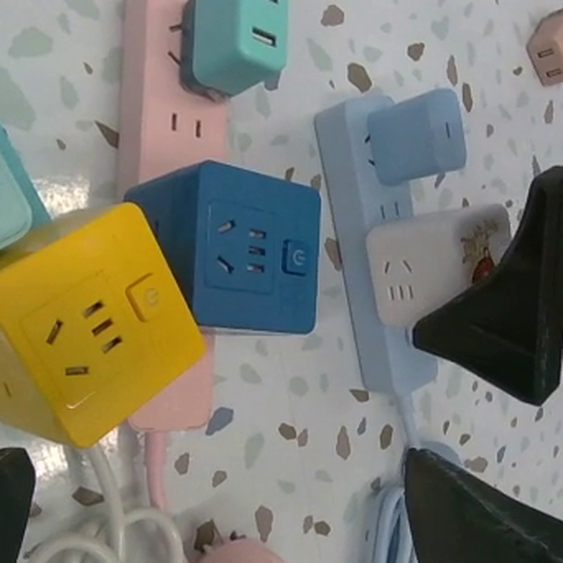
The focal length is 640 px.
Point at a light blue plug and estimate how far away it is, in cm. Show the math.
Location: (417, 134)
Endpoints: (371, 147), (463, 126)
Apparent size = sqrt((463 - 371)^2 + (147 - 126)^2) = 94 px
Actual size ≈ 5.0 cm
Distance = focal length * actual size / apparent size = 640 * 5.0 / 94 = 34.0 cm
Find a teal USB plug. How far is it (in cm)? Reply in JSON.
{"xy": [234, 20], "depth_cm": 25.0}
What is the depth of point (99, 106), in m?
0.29
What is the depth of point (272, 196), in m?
0.24
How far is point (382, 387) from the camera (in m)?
0.39
